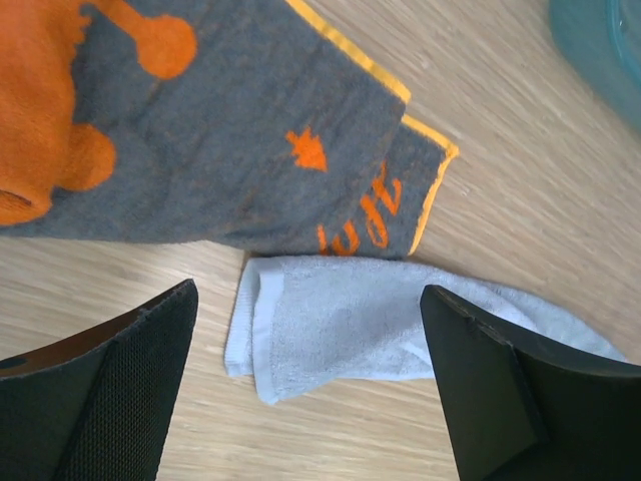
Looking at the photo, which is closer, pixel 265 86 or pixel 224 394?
pixel 265 86

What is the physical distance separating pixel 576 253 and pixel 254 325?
13.41 inches

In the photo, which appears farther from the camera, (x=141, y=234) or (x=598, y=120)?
(x=598, y=120)

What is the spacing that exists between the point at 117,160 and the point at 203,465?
243mm

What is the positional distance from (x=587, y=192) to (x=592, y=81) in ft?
0.367

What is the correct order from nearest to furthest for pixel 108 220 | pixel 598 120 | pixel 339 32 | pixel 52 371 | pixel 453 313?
pixel 52 371, pixel 453 313, pixel 108 220, pixel 339 32, pixel 598 120

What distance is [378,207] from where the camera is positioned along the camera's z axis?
300 mm

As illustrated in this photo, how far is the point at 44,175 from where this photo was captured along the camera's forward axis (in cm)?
19.5

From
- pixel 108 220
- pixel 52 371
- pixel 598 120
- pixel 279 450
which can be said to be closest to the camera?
pixel 52 371

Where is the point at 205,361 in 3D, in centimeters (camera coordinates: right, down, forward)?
(-8.6, 8.8, 29.1)

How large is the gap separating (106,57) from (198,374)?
21.7cm

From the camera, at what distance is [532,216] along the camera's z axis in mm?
372

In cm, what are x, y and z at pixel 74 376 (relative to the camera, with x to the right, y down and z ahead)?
(-4.5, 2.4, 7.1)

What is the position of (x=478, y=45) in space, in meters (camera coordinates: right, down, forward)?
(0.123, -0.154, 0.305)

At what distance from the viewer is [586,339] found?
43.4cm

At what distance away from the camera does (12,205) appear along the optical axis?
18.9 cm

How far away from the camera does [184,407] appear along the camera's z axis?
0.294 metres

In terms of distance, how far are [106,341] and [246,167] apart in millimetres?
193

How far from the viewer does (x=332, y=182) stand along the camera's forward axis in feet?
0.942

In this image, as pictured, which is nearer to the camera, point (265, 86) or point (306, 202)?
point (265, 86)

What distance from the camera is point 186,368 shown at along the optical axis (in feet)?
0.942

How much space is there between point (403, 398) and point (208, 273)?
224mm

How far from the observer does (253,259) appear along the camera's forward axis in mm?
279
